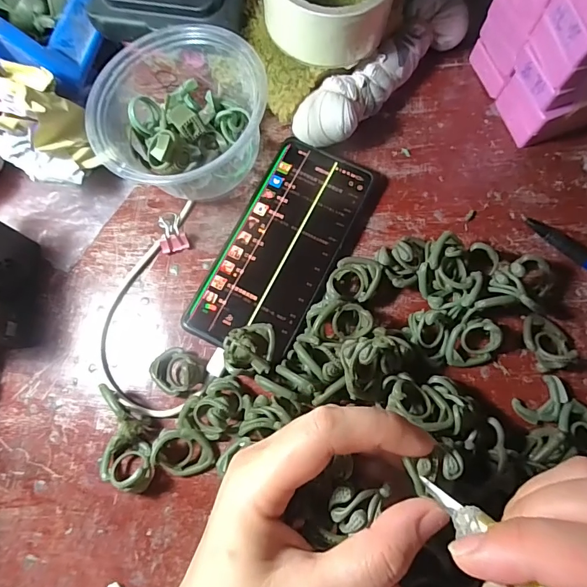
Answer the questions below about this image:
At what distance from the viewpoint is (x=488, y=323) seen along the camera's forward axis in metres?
0.264

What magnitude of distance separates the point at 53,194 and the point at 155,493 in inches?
9.04

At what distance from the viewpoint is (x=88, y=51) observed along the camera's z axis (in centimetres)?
31.3

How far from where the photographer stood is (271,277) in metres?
0.287

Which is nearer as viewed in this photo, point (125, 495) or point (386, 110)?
point (125, 495)

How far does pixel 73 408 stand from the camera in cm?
28.0

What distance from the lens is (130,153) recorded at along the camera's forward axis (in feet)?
0.955

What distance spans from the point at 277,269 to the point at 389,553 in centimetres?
18.2

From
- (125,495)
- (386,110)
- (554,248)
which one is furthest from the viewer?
(386,110)

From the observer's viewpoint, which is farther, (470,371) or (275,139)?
(275,139)

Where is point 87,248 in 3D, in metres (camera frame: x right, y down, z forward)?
(-0.151, -0.033, 0.307)

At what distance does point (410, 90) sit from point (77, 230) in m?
0.279

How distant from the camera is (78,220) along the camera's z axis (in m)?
0.313

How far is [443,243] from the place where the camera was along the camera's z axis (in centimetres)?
26.7

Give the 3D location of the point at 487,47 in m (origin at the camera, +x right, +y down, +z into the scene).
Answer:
(0.146, -0.185, 0.311)

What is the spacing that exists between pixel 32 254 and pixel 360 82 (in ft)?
0.862

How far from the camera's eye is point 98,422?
0.907 feet

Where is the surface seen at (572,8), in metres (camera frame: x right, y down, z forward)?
(0.158, -0.162, 0.233)

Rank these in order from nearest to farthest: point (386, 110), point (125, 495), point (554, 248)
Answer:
point (125, 495), point (554, 248), point (386, 110)

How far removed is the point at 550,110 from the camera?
27.7 centimetres

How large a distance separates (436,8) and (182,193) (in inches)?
9.28

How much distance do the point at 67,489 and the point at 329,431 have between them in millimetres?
207

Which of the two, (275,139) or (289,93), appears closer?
(289,93)
